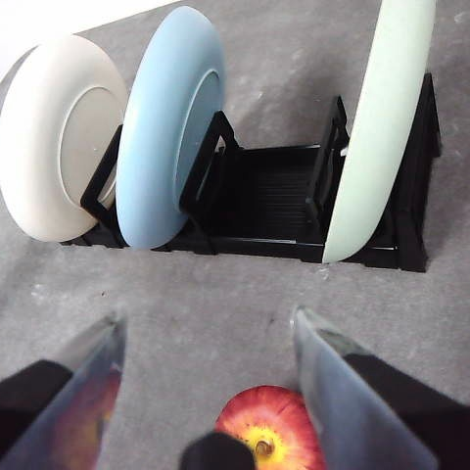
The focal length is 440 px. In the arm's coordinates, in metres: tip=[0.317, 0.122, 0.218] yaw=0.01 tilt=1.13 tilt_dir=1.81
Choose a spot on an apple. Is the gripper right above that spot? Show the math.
Apple: at (271, 442)
Going straight down, the gripper lands: below the image
Gap right in the image ≈ -0.029 m
Gap up in the image ≈ 0.005 m
Image right, in the arm's axes = (cos(yaw), sin(yaw)) = (cos(0.01), sin(0.01)) = (1.000, 0.010)
Image up, in the arm's axes = (-sin(yaw), cos(yaw)) = (-0.010, 1.000)
Move = gap right × image right + gap up × image up = -0.029 × (1.000, 0.010) + 0.005 × (-0.010, 1.000) = (-0.029, 0.005) m
New position = tip + move = (0.317, 0.122) + (-0.029, 0.005) = (0.288, 0.127) m
Distance to move = √((-0.029)² + 0.005²) = 0.029 m
Lined up (within 0.02 m)? 0.029 ≥ 0.02, so no
